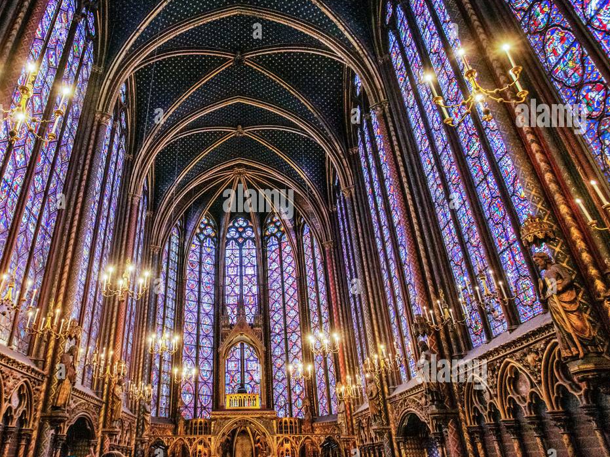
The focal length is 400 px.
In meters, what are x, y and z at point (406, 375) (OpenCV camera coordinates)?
(3.72, 5.50, 15.35)

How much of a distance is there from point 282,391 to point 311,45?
20945 millimetres

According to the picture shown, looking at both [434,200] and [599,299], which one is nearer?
[599,299]

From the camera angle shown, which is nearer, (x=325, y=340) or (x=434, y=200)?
(x=434, y=200)

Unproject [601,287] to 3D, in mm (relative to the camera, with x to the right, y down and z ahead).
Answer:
(4581, 925, 6818)

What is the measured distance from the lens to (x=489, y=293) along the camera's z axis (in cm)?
855

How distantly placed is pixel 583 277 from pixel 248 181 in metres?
25.9

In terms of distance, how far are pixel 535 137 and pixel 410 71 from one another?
8105mm

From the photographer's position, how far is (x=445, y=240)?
1309 cm

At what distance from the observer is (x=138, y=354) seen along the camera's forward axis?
828 inches

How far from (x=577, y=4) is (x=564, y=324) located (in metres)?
5.83

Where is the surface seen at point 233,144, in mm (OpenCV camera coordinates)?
(-4952, -5749, 26901)

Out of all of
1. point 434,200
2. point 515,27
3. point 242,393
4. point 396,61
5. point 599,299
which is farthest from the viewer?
point 242,393

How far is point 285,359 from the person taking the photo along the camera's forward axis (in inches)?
1079

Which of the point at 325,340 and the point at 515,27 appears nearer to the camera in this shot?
the point at 515,27

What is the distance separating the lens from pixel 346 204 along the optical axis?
896 inches

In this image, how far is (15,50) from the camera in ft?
27.5

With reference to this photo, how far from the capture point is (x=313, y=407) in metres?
24.8

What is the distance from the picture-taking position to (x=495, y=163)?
33.5 feet

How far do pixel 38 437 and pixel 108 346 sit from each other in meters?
6.54

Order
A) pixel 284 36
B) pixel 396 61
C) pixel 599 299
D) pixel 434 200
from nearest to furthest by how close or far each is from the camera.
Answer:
pixel 599 299 → pixel 434 200 → pixel 396 61 → pixel 284 36

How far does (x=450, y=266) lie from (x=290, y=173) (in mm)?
17437

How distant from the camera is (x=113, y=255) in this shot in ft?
58.8
